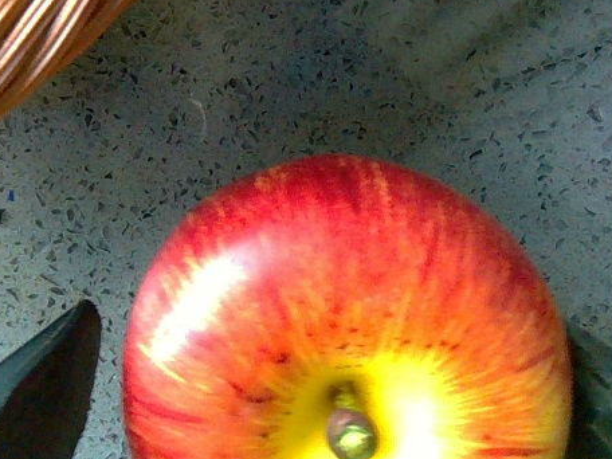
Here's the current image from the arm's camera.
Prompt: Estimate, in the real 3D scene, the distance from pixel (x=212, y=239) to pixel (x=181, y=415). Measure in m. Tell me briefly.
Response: Looks like 0.023 m.

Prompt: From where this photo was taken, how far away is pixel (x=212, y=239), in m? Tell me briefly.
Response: 0.071 m.

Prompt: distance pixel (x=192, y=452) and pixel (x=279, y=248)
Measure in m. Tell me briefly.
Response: Estimated: 0.029 m.

